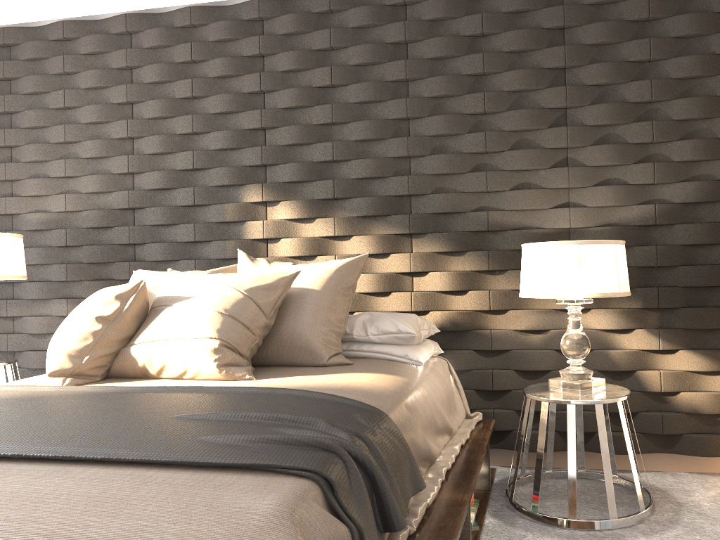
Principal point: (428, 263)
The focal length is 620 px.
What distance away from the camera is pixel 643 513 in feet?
7.94

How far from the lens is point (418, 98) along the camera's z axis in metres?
3.17

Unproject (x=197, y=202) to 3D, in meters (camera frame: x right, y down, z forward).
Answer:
(-1.26, -0.34, 3.38)

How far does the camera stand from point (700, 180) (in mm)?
2948

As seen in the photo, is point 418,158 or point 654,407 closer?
point 654,407

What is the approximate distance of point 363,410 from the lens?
1.79m

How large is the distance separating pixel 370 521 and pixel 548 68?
242 centimetres

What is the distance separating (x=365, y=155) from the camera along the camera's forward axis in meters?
3.24

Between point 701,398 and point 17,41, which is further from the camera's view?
point 17,41

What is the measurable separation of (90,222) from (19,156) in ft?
2.08

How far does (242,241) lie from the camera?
10.9 feet

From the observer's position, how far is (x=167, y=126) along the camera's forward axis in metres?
3.45

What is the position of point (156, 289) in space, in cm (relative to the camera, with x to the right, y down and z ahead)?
(-120, 11, 273)

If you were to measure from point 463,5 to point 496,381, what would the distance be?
1.90 m

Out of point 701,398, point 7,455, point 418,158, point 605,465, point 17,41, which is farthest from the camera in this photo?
point 17,41

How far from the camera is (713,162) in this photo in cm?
293

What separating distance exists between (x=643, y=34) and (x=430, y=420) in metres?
2.12

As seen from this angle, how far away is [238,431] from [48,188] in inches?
111

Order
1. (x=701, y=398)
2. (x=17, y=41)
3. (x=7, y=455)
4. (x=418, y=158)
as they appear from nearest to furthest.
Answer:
(x=7, y=455) → (x=701, y=398) → (x=418, y=158) → (x=17, y=41)

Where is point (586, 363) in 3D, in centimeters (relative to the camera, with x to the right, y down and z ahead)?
(78, 49, 303)

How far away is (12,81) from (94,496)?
3.41 meters

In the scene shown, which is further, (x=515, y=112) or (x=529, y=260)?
(x=515, y=112)

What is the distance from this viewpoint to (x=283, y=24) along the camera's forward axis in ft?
10.9
